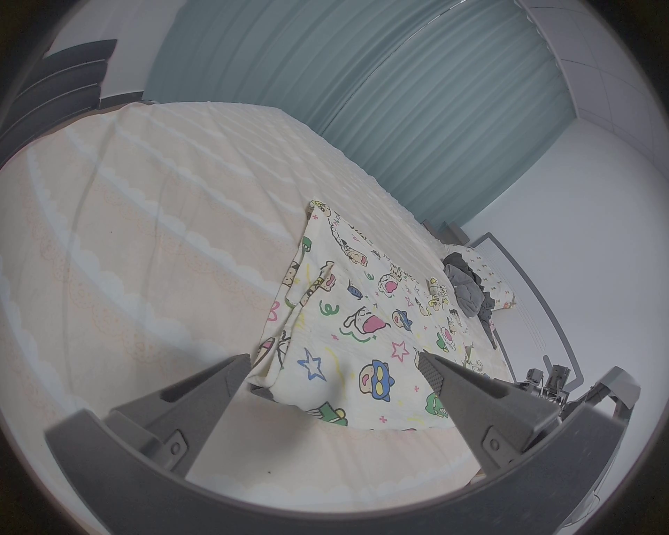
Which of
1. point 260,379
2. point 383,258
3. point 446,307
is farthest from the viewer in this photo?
point 446,307

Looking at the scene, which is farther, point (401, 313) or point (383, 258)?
point (383, 258)

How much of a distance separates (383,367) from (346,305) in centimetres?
7.7

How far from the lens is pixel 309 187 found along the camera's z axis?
0.36m

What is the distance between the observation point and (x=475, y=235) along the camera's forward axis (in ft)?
5.08

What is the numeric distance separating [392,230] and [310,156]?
0.37 metres

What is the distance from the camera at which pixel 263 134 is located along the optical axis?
0.40 metres

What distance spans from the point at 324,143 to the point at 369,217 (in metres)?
0.71

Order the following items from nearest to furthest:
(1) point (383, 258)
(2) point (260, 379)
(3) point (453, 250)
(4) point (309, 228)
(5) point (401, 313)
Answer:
(2) point (260, 379), (4) point (309, 228), (5) point (401, 313), (1) point (383, 258), (3) point (453, 250)

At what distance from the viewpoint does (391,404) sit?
148 mm

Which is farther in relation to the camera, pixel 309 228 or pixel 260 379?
pixel 309 228

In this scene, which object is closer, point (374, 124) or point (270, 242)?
point (270, 242)

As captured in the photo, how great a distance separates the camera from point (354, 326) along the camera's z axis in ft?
0.58

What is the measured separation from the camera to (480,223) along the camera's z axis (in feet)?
5.08

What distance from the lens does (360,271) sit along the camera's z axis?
283 millimetres

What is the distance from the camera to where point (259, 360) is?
0.362ft

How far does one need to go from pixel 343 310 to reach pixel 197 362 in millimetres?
132

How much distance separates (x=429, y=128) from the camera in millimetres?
1076

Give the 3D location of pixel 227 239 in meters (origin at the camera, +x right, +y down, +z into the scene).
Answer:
(-0.104, -0.028, 0.161)

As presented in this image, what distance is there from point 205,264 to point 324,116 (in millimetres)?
1416

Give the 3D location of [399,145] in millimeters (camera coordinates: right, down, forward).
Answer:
(513, -947, 1192)

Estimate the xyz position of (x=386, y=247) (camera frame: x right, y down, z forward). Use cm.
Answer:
(13.4, -4.9, 44.1)

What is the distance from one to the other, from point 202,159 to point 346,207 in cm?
31.8
